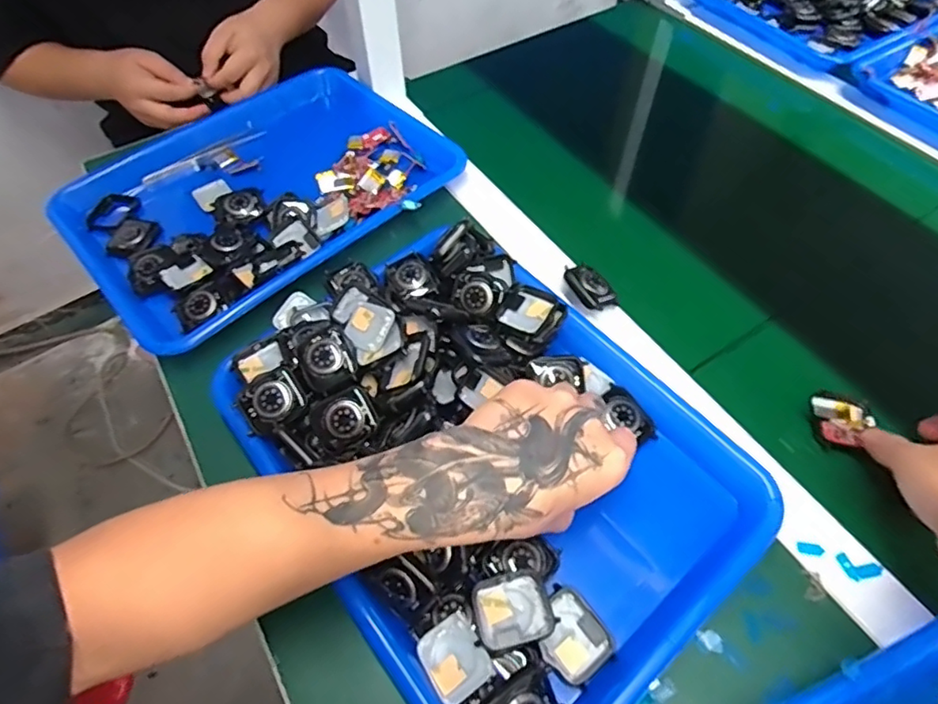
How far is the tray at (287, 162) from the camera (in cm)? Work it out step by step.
Opposite edges: (104, 298), (396, 106)
Real span ≈ 34.8 cm
Span in the image = √((396 − 104)² + (298 − 106)²) = 349 px
Focal length ≈ 570 px
Depth = focal length × real span / span in the image = 570 × 34.8 / 349 = 56.8 cm
